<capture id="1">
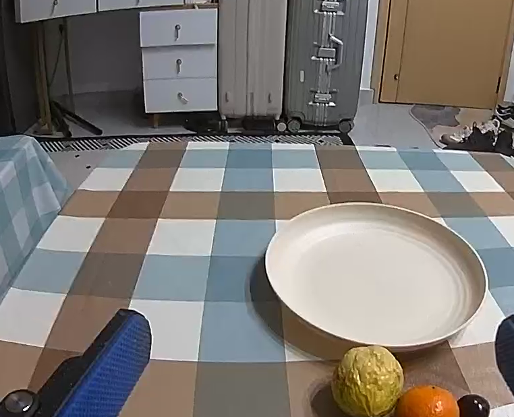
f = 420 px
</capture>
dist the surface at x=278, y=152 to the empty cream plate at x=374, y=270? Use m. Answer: I get 0.35 metres.
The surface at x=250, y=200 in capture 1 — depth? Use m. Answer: It's 0.61 metres away.
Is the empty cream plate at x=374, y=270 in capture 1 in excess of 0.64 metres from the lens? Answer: nope
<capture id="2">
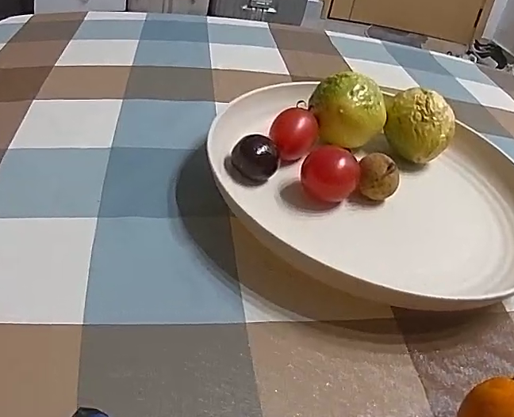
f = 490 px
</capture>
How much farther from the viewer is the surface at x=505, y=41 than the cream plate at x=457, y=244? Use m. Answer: I'd say 2.47 metres.
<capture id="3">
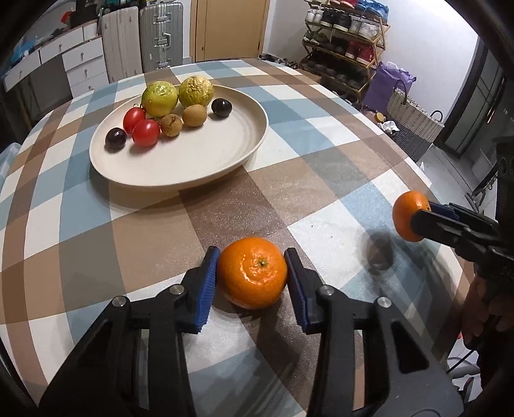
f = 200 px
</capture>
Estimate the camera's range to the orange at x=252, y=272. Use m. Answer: 0.10 metres, roughly.
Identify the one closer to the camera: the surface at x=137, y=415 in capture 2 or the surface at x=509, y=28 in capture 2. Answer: The surface at x=137, y=415 in capture 2.
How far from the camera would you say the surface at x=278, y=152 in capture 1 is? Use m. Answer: About 0.75 metres from the camera.
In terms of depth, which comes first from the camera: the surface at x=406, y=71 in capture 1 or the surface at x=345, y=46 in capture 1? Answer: The surface at x=345, y=46 in capture 1 is closest.
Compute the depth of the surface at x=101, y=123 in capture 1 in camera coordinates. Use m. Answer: I'd estimate 2.48 metres.
